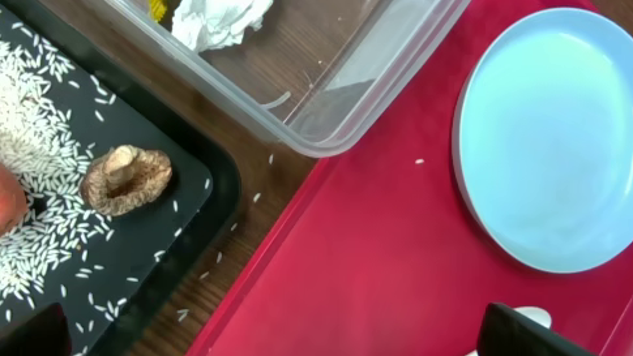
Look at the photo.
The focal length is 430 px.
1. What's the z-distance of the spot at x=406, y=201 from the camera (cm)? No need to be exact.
approximately 29 cm
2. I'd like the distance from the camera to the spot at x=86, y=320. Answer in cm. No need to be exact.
approximately 23 cm
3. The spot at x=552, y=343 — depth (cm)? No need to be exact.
approximately 8 cm
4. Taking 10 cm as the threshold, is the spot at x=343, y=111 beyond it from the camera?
yes
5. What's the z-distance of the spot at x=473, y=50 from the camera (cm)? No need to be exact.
approximately 31 cm
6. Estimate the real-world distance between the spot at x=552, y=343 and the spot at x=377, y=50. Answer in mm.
approximately 169 mm
